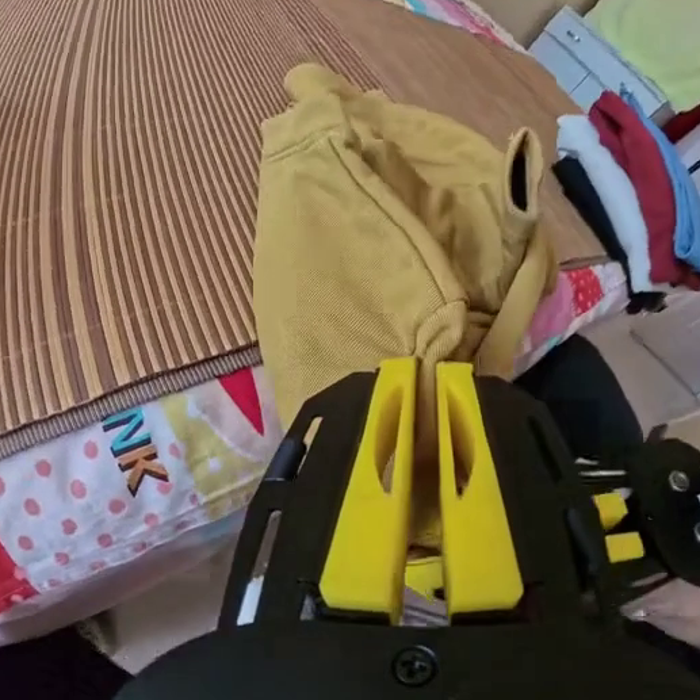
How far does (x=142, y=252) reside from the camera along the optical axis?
0.22 meters

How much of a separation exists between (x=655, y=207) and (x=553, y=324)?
13.81 inches

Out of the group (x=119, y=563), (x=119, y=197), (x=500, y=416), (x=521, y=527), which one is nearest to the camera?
(x=521, y=527)

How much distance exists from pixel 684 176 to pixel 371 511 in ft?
2.32

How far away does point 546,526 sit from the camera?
6.4 cm

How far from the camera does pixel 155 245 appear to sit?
0.751 feet

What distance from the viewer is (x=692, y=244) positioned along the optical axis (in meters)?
0.41

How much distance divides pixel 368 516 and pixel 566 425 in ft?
1.20

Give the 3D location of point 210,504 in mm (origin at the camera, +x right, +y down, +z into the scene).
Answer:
(-81, 84, 201)

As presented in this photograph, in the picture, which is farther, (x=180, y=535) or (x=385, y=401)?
(x=180, y=535)

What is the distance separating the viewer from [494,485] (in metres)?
0.07

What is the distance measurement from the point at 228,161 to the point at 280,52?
0.25 meters

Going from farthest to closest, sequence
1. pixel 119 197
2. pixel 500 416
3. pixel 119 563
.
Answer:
pixel 119 197 > pixel 119 563 > pixel 500 416

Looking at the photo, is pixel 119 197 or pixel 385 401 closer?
pixel 385 401

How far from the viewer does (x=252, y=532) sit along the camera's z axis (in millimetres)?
74

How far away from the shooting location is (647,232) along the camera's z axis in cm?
48.7

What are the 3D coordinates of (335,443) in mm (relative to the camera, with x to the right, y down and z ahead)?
(-4, 22, 91)

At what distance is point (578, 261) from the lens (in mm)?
468

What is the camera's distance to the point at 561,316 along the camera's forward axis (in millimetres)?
383

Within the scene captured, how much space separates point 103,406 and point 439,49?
836 millimetres

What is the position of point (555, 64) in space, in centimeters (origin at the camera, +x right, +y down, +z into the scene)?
(96.6, -150.3, 144.7)

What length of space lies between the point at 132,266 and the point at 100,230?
1.52 inches

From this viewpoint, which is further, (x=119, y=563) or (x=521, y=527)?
(x=119, y=563)
